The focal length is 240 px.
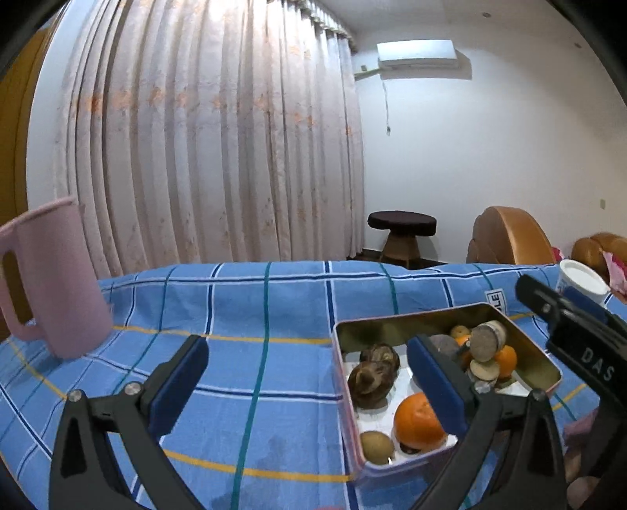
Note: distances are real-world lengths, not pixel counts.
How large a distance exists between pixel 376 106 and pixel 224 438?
2.690 meters

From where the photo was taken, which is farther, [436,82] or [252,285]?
[436,82]

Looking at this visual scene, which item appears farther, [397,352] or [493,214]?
[493,214]

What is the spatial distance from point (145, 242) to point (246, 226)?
0.583 m

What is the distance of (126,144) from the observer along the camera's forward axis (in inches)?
24.84

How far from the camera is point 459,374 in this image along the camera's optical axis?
69 mm

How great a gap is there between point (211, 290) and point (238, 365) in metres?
0.115

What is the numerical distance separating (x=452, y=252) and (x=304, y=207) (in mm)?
1615

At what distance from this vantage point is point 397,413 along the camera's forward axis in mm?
145

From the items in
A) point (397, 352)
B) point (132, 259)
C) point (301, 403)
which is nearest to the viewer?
point (301, 403)

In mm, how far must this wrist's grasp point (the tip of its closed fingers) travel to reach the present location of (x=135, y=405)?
95

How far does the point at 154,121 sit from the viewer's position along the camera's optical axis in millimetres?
691

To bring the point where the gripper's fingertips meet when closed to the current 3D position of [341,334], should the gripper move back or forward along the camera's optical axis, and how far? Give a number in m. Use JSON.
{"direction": "forward", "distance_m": 0.098}

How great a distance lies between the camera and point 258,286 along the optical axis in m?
0.298

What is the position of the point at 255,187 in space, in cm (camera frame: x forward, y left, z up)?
(123.4, 27.7, 44.1)

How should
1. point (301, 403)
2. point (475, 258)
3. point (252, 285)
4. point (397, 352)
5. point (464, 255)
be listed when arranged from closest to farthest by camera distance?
point (301, 403) → point (397, 352) → point (252, 285) → point (475, 258) → point (464, 255)

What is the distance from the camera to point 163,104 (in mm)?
693

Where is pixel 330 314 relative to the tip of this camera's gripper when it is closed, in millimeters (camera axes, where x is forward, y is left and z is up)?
(144, -28, -19)

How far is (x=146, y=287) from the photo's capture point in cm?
31.1

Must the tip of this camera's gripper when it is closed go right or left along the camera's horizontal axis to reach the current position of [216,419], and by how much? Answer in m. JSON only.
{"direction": "left", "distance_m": 0.077}

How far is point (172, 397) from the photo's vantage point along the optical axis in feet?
0.219

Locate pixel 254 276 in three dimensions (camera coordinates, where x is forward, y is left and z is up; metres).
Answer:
(0.307, 0.068, -0.011)

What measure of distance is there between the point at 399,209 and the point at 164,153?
2.159m

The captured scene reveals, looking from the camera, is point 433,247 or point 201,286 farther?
point 433,247

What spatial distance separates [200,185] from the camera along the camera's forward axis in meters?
1.026

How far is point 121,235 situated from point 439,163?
8.182ft

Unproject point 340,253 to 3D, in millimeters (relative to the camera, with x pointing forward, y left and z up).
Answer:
(2201, -311, 140)
